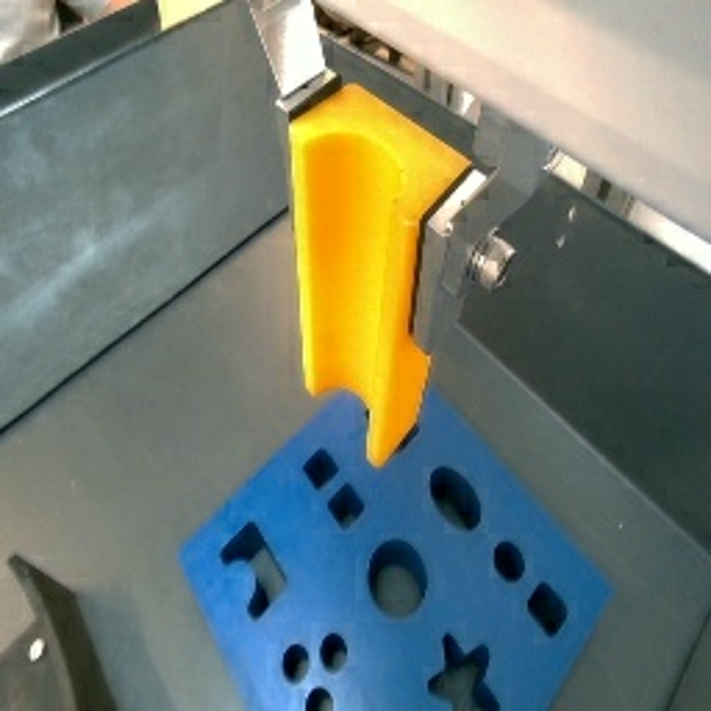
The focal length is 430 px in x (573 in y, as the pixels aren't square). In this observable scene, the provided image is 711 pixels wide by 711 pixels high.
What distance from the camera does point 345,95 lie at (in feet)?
0.422

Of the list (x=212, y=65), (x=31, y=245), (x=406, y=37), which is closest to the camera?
(x=406, y=37)

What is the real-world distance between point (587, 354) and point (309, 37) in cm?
33.3

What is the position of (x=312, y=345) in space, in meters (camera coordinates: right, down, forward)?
(-0.014, -0.003, 0.172)

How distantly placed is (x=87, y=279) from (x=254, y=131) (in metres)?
0.240

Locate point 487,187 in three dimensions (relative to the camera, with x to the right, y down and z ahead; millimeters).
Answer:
(32, -29, 98)

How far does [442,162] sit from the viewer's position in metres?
0.113

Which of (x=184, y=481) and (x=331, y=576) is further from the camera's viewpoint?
(x=184, y=481)

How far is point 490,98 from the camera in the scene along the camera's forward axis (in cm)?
7.9

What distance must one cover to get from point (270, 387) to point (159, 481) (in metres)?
0.124

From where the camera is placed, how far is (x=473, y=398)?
16.88 inches

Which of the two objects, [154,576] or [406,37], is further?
[154,576]

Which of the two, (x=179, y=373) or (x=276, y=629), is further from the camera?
(x=179, y=373)

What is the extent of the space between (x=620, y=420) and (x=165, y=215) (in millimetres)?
492

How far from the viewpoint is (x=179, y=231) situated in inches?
19.99

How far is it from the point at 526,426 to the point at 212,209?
1.306ft

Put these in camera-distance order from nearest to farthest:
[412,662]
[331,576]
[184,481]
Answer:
[412,662] → [331,576] → [184,481]

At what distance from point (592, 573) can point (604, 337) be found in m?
0.139

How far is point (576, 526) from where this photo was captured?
1.200 feet

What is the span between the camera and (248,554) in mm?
349

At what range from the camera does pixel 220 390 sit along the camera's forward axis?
0.448 metres

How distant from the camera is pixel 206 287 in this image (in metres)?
0.516

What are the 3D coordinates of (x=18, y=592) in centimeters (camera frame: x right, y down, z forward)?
(-28.0, 15.1, 36.4)
